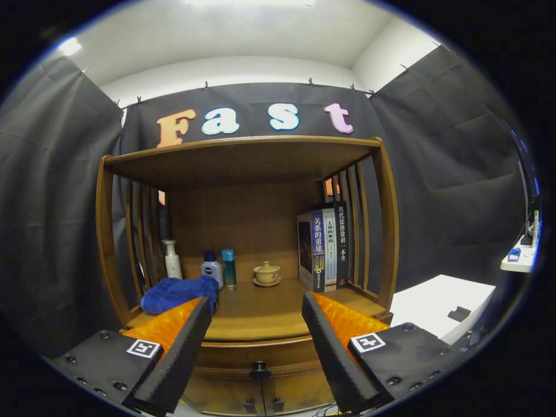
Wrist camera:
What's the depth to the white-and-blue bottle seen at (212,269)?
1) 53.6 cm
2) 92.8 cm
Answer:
1) 53.6 cm
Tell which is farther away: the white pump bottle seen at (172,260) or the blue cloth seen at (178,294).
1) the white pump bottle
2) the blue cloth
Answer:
1) the white pump bottle
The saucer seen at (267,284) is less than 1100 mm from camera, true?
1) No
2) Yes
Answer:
2) Yes
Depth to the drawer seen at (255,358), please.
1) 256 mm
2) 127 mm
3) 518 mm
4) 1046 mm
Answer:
1) 256 mm
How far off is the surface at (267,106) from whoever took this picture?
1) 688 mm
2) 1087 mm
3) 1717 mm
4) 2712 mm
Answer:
2) 1087 mm
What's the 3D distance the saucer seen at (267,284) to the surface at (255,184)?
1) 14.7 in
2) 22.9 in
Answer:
1) 14.7 in
